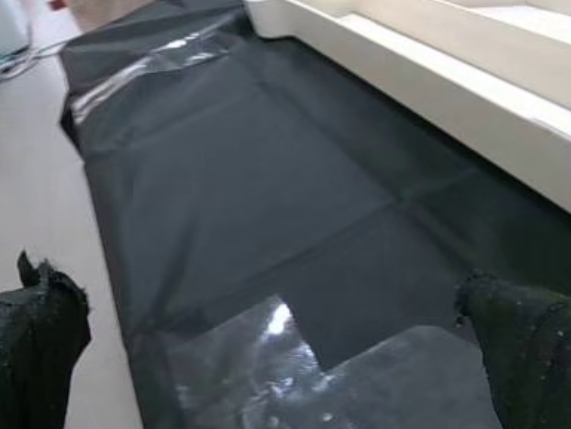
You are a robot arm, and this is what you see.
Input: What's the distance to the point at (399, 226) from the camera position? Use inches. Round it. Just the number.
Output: 11
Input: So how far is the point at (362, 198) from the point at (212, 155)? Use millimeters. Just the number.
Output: 126
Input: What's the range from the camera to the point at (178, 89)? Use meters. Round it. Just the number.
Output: 0.51
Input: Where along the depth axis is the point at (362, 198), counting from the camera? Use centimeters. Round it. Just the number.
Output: 31
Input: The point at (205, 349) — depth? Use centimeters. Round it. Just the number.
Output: 26
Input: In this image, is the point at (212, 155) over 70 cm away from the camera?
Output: No
